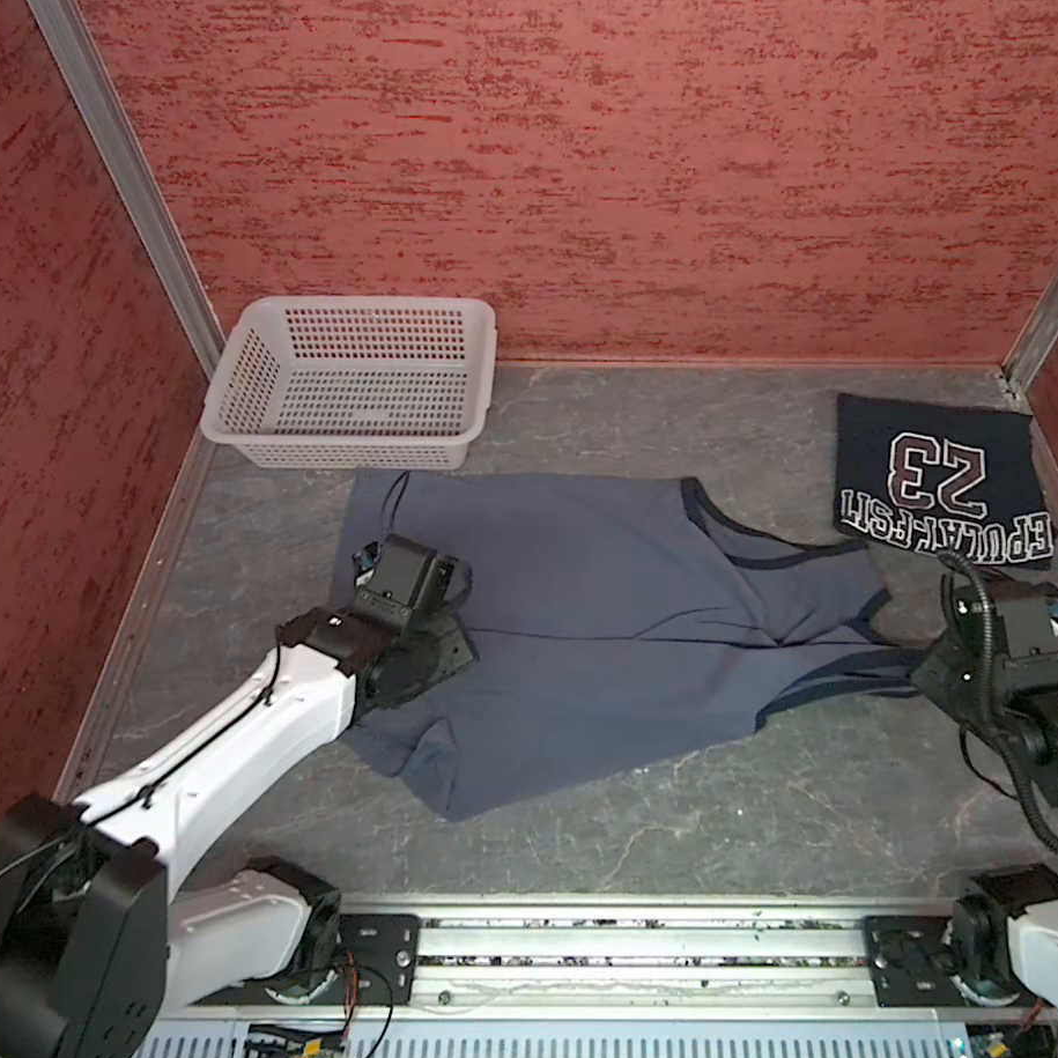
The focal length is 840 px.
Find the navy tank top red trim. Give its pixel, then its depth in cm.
(964, 483), 108.3 cm
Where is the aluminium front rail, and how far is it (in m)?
(476, 960), 0.765 m
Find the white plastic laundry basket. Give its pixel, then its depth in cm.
(377, 385), 120.5 cm
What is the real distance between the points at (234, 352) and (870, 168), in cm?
84.5
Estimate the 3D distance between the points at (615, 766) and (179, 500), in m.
0.698
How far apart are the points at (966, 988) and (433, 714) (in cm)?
55.1
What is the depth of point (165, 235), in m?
1.076
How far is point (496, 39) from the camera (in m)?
0.897
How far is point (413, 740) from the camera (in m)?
0.857
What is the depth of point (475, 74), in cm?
92.5
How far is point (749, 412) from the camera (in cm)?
119.4
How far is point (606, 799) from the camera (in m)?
0.849
